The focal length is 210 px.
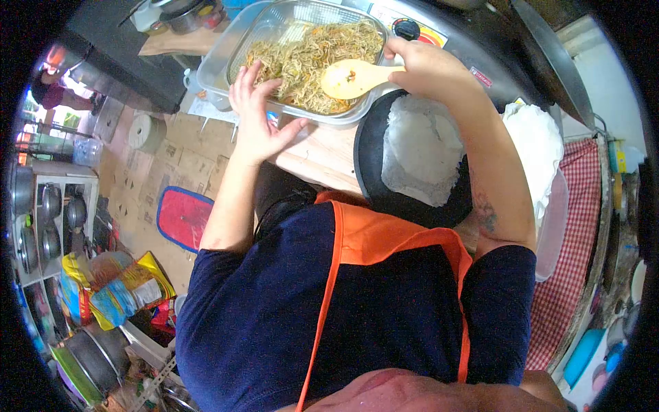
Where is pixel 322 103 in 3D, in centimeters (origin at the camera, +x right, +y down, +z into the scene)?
(-1.3, -18.1, 32.4)

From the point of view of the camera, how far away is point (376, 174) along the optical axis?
15.03 inches

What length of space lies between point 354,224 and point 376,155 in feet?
0.534

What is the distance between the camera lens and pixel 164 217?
3.005 feet

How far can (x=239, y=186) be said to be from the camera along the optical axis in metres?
0.300

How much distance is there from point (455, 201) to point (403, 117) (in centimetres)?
20.4

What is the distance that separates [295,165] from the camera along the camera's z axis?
0.384m

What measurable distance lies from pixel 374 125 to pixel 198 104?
109.1 cm

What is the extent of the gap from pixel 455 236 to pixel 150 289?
1.251 metres

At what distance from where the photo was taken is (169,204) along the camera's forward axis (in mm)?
935

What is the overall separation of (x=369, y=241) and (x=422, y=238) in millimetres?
66

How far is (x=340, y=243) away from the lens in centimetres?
25.3

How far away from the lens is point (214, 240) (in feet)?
1.003

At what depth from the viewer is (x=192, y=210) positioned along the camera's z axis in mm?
957

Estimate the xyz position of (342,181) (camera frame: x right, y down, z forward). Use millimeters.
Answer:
(22, -55, 391)

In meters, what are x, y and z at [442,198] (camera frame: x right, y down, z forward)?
(0.230, -0.027, 0.393)

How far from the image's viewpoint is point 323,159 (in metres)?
0.386
